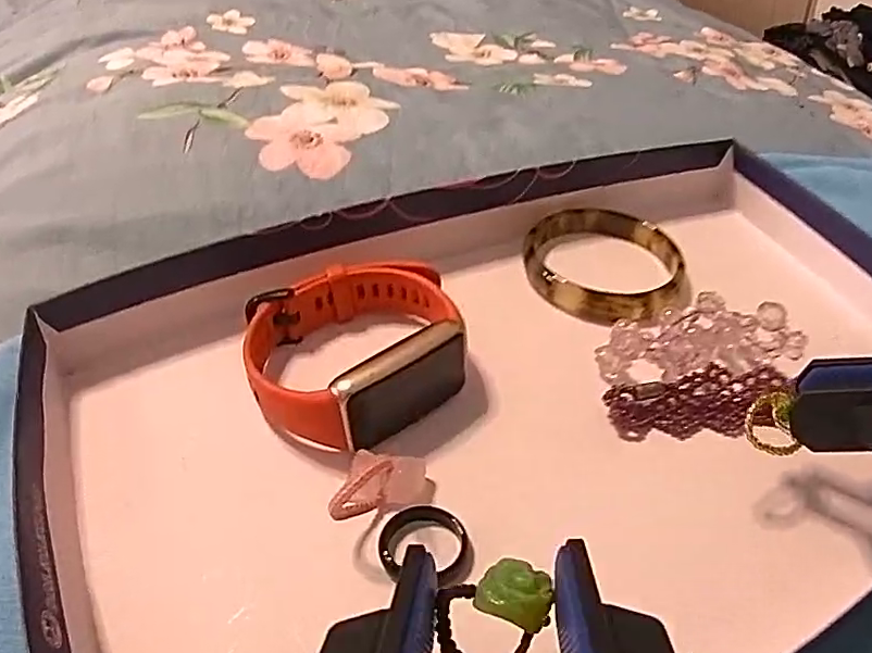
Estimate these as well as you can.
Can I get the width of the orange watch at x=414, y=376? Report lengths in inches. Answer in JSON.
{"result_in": 2.4}
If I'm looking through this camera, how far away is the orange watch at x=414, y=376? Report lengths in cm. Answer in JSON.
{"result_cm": 18.1}
